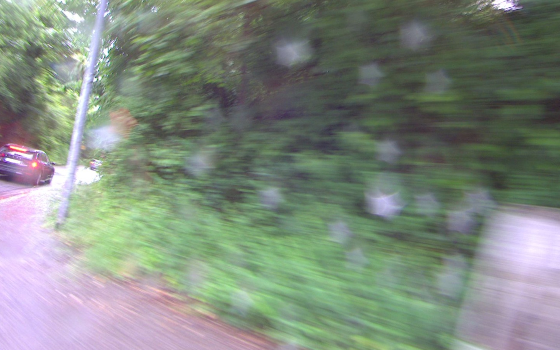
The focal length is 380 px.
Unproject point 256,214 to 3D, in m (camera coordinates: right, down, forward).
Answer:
(-0.27, 0.43, 4.37)

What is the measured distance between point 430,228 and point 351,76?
5.10ft

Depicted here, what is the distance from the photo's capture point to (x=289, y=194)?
448cm

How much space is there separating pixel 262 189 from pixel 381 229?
144 cm

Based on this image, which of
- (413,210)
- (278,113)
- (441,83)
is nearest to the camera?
(441,83)

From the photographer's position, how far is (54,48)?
2601 cm

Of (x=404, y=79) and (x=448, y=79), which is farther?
(x=404, y=79)

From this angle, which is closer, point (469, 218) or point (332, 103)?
point (469, 218)

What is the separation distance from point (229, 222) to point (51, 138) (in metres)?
41.9

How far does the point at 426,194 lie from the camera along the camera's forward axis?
346cm

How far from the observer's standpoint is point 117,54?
889cm

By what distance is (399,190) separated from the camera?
402 centimetres

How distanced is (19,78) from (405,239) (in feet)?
89.2

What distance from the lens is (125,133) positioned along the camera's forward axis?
6947 millimetres

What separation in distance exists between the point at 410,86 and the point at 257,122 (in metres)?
3.14

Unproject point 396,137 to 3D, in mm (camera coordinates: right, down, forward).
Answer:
(1199, -377, 3918)

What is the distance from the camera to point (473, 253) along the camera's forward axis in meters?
3.29

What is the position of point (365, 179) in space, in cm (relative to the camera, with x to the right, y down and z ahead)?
(81, 4, 359)

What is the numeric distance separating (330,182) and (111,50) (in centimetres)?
713

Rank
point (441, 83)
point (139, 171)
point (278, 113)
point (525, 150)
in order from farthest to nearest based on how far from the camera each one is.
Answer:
point (139, 171)
point (278, 113)
point (525, 150)
point (441, 83)

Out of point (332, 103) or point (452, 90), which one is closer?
point (452, 90)

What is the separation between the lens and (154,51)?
579 centimetres

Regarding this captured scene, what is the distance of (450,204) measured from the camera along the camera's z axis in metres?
3.38
